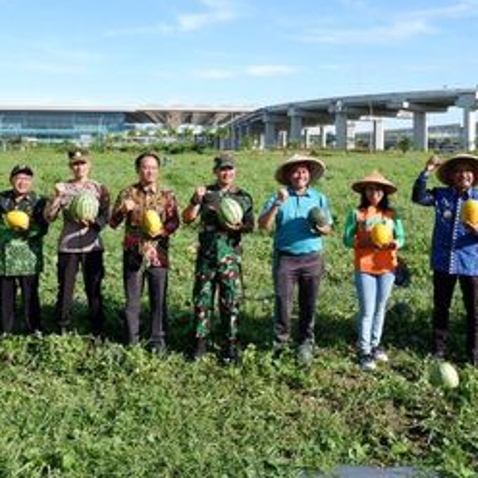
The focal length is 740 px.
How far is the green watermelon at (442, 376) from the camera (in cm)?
711.1
